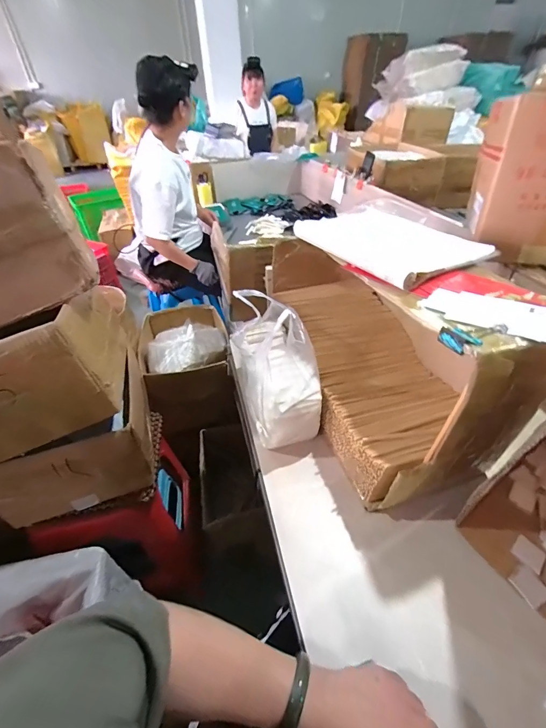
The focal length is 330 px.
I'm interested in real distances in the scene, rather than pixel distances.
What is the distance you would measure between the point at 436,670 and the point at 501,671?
81 mm

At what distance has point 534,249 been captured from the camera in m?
0.670

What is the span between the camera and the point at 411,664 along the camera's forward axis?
0.402 meters

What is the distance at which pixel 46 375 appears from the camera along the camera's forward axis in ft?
1.661

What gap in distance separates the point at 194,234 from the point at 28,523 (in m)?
1.186

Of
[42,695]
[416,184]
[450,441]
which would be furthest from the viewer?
[416,184]

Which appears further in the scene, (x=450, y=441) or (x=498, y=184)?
(x=498, y=184)

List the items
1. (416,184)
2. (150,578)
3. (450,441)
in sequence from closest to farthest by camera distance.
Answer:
(450,441)
(150,578)
(416,184)

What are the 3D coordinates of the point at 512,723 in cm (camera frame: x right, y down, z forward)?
(26.7, 40.0, 37.1)

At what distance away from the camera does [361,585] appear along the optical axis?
1.535 ft

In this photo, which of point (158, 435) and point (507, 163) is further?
point (158, 435)

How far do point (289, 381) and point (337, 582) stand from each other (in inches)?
12.22

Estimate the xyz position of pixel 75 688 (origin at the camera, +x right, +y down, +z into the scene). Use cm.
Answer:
(-12.8, 21.0, 21.6)

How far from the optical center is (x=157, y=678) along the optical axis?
11.34 inches

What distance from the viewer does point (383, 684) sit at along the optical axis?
1.093ft

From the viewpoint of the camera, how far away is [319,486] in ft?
1.918

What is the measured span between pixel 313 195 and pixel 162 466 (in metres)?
1.573

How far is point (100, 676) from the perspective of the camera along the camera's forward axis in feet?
0.758

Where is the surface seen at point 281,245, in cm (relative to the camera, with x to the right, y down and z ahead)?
(1.8, -25.4, 71.6)

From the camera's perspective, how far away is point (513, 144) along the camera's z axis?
0.608 meters

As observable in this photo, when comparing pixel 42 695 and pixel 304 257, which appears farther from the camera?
pixel 304 257

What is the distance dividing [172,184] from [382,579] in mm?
1322

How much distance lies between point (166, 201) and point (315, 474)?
1109 millimetres
